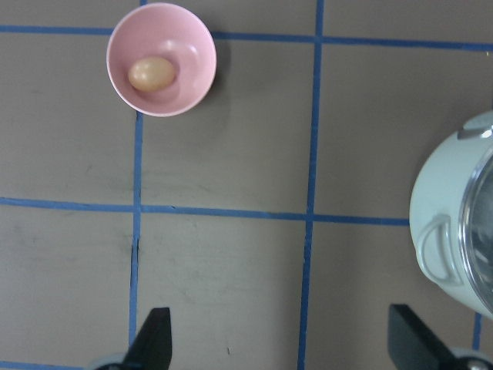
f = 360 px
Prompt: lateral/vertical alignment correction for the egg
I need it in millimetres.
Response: left 138; up 170

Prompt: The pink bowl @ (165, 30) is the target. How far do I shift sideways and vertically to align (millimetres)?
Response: left 121; up 227

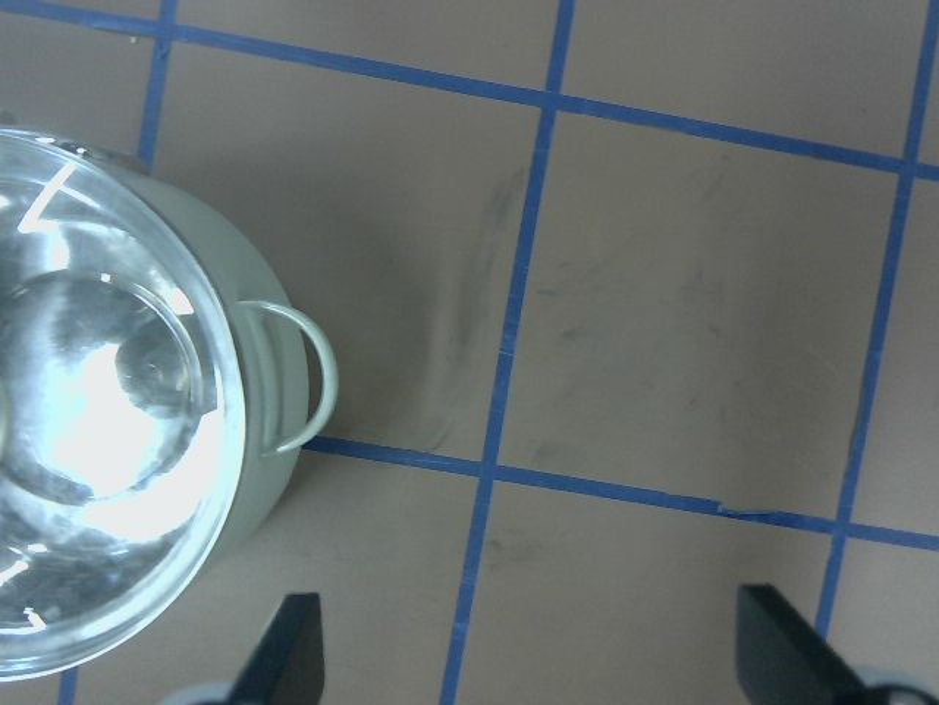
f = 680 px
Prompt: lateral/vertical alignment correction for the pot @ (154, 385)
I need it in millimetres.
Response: left 194; up 19

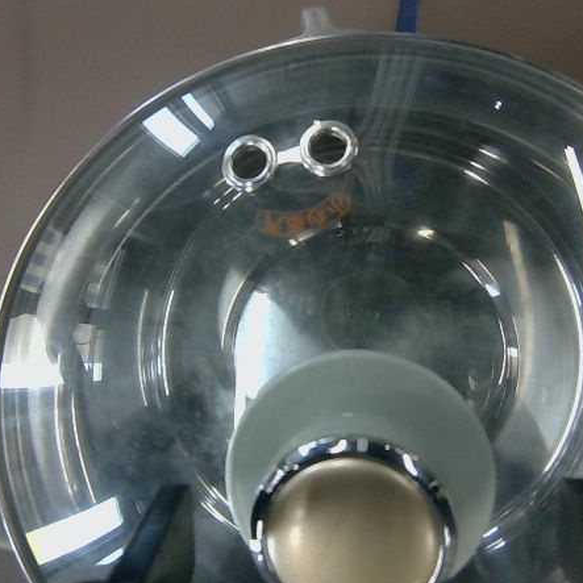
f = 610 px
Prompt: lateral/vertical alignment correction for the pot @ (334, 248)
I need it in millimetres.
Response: left 8; up 59

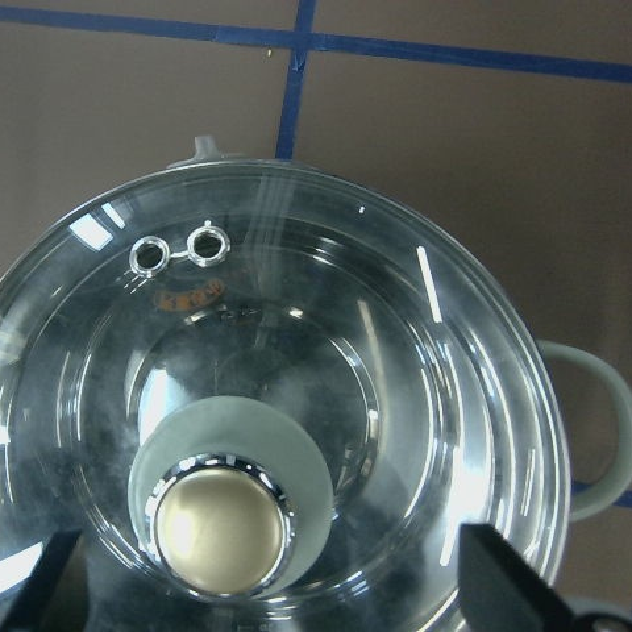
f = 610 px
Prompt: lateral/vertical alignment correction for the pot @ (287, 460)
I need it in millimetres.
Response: right 8; up 11

